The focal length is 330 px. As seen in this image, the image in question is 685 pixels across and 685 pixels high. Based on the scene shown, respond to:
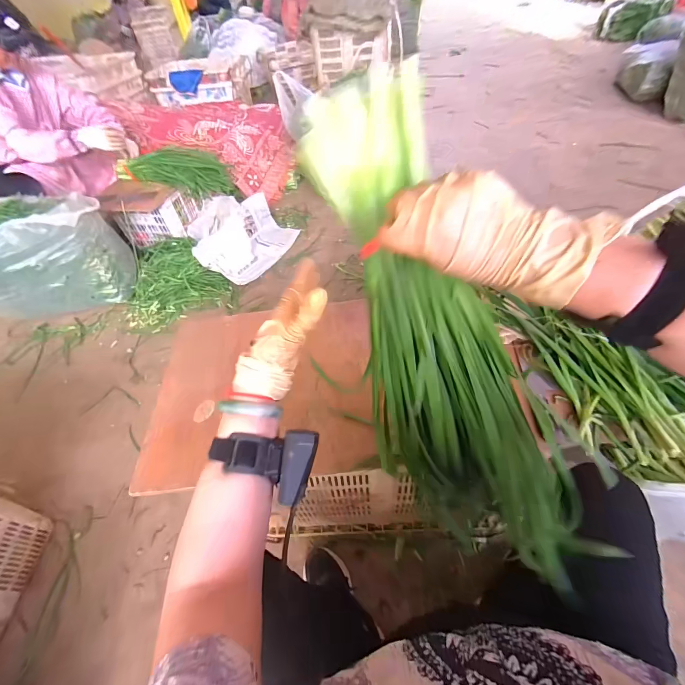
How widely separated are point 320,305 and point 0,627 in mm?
1104

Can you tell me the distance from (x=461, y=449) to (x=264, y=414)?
0.752 feet

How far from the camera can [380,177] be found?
1.002 feet

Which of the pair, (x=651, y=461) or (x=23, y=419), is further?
(x=23, y=419)

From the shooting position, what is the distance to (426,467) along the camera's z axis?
421 millimetres

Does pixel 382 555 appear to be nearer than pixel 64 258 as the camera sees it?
Yes

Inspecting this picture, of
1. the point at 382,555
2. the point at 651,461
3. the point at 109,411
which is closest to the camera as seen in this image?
the point at 651,461

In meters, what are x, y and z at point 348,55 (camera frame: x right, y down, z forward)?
(0.037, -1.667, 1.891)

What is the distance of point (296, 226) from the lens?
175.7cm

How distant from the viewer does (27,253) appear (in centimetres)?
113.4

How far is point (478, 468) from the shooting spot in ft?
1.258

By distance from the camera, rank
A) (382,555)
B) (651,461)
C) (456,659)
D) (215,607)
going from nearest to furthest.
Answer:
(456,659), (215,607), (651,461), (382,555)

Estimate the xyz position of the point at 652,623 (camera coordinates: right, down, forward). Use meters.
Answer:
(0.404, 0.366, 0.425)

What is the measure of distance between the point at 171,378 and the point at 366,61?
2167 mm

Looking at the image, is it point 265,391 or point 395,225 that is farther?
point 265,391

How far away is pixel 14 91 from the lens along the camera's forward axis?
1.285 meters

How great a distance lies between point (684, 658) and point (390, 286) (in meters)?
0.942

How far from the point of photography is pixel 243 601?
279mm

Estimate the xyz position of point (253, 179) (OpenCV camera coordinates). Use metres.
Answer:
(-0.524, -0.956, 1.914)

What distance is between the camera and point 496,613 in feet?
2.144

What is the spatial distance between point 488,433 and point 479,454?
0.142 feet

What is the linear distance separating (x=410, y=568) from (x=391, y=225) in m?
0.797

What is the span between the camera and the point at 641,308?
21.0cm
